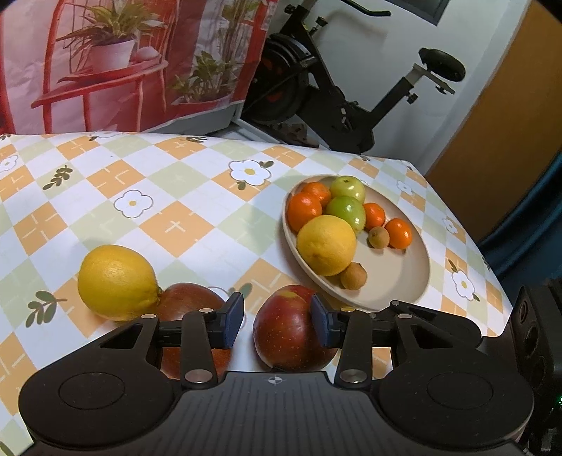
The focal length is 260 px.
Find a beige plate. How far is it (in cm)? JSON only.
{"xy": [397, 274], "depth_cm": 29.4}
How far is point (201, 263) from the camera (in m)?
0.234
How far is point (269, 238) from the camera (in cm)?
27.8
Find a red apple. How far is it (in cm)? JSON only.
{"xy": [285, 341], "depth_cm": 14.7}
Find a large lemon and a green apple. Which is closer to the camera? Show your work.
Large lemon: pixel (326, 242), depth ≈ 22.4 cm
Green apple: pixel (346, 208), depth ≈ 27.4 cm
Depths: 22.4 < 27.4
Answer: large lemon
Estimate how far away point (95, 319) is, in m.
0.168
